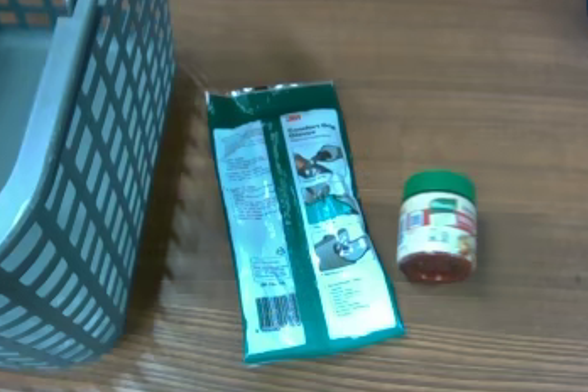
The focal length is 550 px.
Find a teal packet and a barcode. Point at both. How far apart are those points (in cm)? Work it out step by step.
Teal packet: at (313, 284), depth ≈ 48.4 cm
Barcode: at (276, 308), depth ≈ 47.2 cm
Gap across the image ≈ 3.7 cm
Depth gap = 48.4 - 47.2 = 1.2 cm
Straight-line distance = √(gap across the image² + depth gap²) = √(3.7² + 1.2²) = 3.9 cm
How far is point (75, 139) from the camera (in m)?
0.282
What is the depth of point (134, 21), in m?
0.367
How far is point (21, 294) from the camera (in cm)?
27.5
